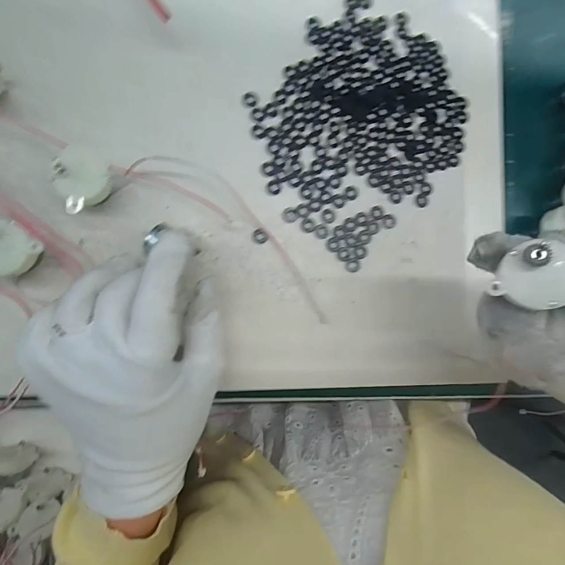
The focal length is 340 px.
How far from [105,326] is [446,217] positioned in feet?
0.810

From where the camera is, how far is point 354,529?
17.7cm

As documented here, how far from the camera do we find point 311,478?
0.222 meters

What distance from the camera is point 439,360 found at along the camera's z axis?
0.251 m

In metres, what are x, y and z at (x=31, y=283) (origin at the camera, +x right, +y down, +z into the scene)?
(-0.158, 0.001, 0.214)

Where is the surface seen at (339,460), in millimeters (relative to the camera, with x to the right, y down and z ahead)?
(40, 125, 241)

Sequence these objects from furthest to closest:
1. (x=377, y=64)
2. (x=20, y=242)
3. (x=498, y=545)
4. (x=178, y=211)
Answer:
1. (x=377, y=64)
2. (x=178, y=211)
3. (x=20, y=242)
4. (x=498, y=545)

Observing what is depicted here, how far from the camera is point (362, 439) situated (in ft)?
0.817

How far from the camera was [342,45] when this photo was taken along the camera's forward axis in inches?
10.10

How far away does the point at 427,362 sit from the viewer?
251mm

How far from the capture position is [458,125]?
27.0cm

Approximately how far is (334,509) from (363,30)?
0.328m

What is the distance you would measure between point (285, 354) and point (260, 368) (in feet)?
0.064

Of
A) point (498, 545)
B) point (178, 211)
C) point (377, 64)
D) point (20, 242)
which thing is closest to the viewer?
point (498, 545)

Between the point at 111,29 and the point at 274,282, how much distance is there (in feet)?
0.676

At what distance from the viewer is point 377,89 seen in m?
0.259

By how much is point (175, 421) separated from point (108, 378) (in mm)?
44

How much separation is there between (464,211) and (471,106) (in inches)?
3.28

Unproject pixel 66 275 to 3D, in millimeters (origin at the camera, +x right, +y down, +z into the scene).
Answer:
(-132, -4, 207)

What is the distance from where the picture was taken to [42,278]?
21.3 cm

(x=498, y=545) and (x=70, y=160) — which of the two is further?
(x=70, y=160)

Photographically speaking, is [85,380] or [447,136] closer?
[85,380]

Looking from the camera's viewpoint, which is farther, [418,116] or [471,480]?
[418,116]
